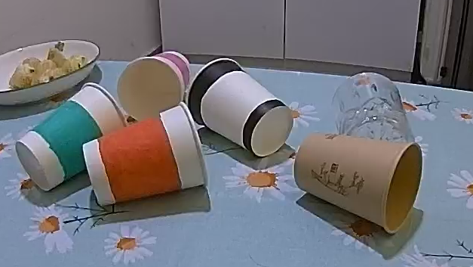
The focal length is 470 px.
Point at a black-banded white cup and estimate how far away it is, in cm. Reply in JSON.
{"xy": [241, 108], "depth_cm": 42.3}
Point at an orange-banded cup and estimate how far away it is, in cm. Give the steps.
Position in the image: (147, 161)
Edges: (88, 172), (200, 143)
Span in the image = sqrt((200 - 88)^2 + (172 - 143)^2) = 116 px
Real span: about 9.1 cm
Depth = focal length * real span / span in the image = 470 * 9.1 / 116 = 36.9 cm
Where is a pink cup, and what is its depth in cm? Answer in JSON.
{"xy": [155, 83], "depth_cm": 48.5}
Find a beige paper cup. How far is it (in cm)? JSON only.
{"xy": [360, 178], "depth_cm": 32.7}
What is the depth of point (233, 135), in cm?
43.6
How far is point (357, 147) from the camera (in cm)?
34.1
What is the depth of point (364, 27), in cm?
161.2
